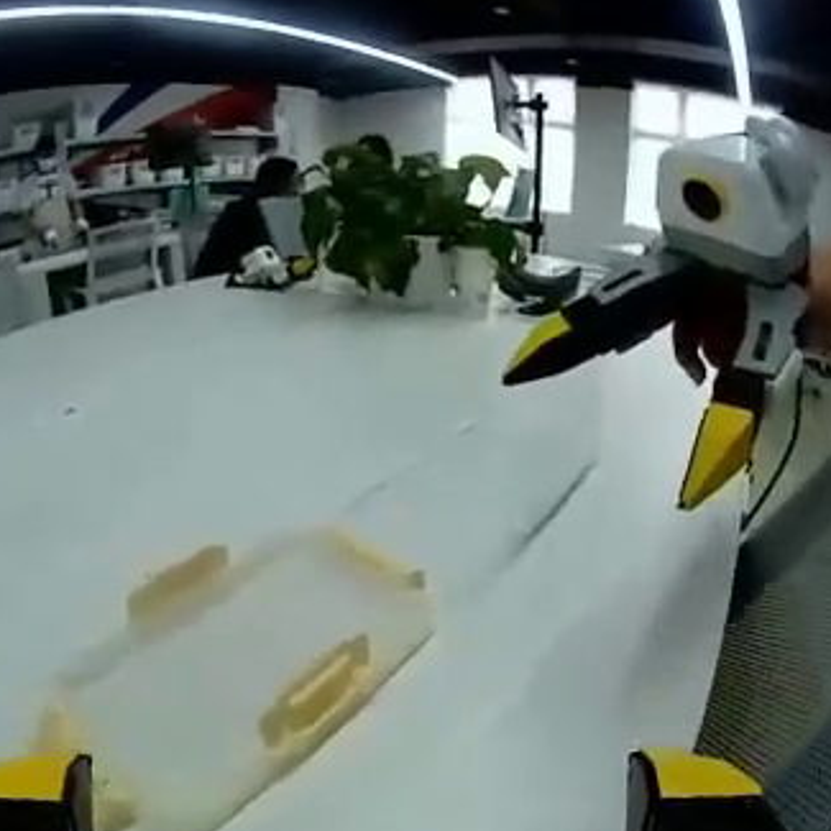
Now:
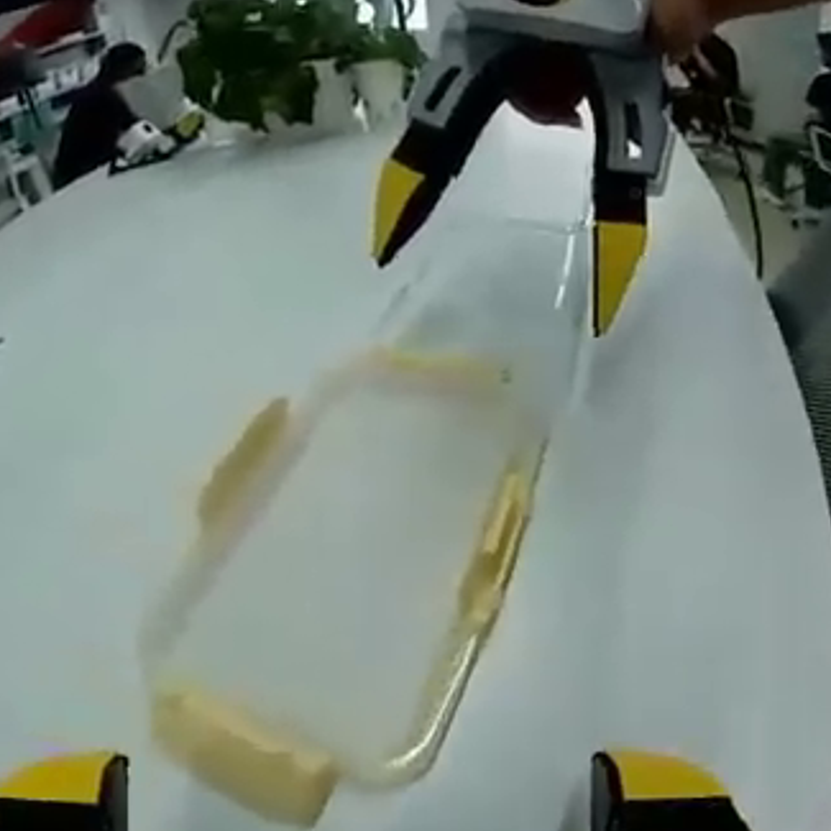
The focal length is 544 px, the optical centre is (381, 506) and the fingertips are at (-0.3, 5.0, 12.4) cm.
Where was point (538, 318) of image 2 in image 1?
[470, 543]
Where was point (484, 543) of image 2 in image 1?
[289, 700]
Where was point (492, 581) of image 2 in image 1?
[300, 730]
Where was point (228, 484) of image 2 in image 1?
[157, 595]
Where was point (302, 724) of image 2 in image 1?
[133, 775]
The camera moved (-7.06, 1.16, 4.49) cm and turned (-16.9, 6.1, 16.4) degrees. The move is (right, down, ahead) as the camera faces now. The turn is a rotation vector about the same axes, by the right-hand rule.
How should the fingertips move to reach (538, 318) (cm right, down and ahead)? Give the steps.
Match in image 1: (470, 543)
Lens distortion: large, but it mostly cancels out here
Without the rotation = (470, 543) rotated by (16.9, -6.1, -16.4) degrees = (397, 364)
Disparity in x = 397 - 538 = -141 px
Pixels from centre = 397 - 381 = 16 px
Depth = (focal length * move right - pixels from centre * move ahead) / disparity = (544 * (-7.06) - 16 * 4.49) / (-141) = (-3840.64 - 71.84) / (-141) = -3912.48 / (-141) = 27.7 cm
Right of the camera: about 8.6 cm
Down from the camera: about -10.4 cm
Offset = (right, down, depth) - fingertips = (8.6, -10.4, 27.7) - (-0.3, 5.0, 12.4) = (8.9, -15.4, 15.3) cm
Would closing now pinch that exact spot? no
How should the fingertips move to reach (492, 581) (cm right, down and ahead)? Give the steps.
Match in image 1: (300, 730)
Lens distortion: small
Without the rotation = (300, 730) rotated by (16.9, -6.1, -16.4) degrees = (290, 583)
Disparity in x = 290 - 492 = -202 px
Pixels from centre = 290 - 381 = -91 px
Depth = (focal length * move right - pixels from centre * move ahead) / disparity = (544 * (-7.06) - (-91) * 4.49) / (-202) = (-3840.64 - (-408.59)) / (-202) = -3432.05 / (-202) = 17.0 cm
Right of the camera = (x - centre x) * depth / focal length = (492 - 381) * 17.0 / 544 = 3.5 cm
Down from the camera = (y - centre y) * depth / focal length = (581 - 506) * 17.0 / 544 = 2.3 cm
Offset = (right, down, depth) - fingertips = (3.5, 2.3, 17.0) - (-0.3, 5.0, 12.4) = (3.8, -2.7, 4.6) cm
Would closing now pinch that exact spot? no
